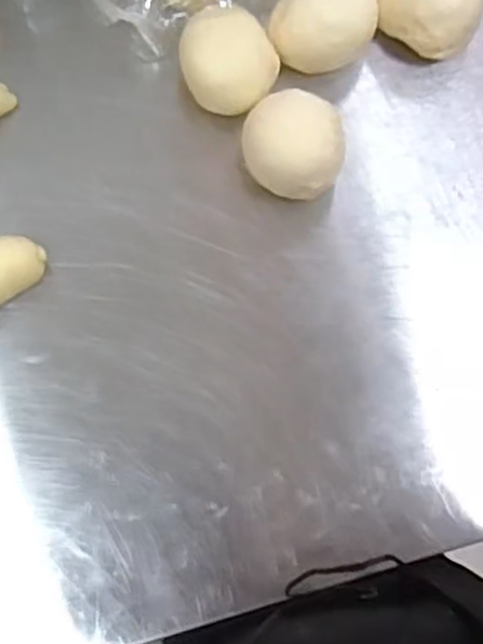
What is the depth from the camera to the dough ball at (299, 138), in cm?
41.6
